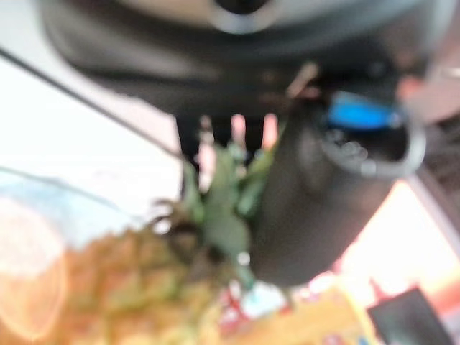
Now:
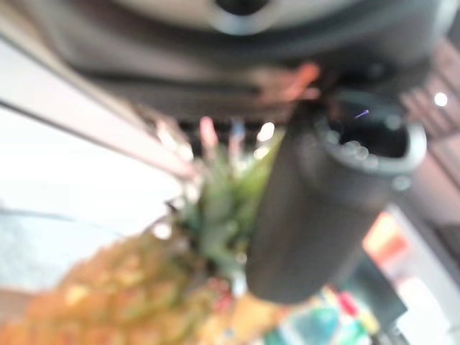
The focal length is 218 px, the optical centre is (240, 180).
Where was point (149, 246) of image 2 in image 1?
moved
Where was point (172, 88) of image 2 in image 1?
on the gripper
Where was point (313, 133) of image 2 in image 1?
on the gripper
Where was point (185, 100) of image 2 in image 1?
on the gripper
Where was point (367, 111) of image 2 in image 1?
moved
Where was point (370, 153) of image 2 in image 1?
on the gripper
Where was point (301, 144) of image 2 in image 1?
on the gripper
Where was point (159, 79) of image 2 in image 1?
on the gripper
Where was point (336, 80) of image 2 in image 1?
on the gripper
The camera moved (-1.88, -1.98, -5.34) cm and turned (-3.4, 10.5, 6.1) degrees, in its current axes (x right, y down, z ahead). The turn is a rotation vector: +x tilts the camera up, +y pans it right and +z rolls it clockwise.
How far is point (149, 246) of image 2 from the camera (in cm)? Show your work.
In image 1: it moved, so can't triangulate
Estimated depth ≈ 11.1 cm
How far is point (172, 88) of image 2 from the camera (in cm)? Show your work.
In image 1: it moves with the camera, so can't triangulate
Estimated depth ≈ 5.5 cm
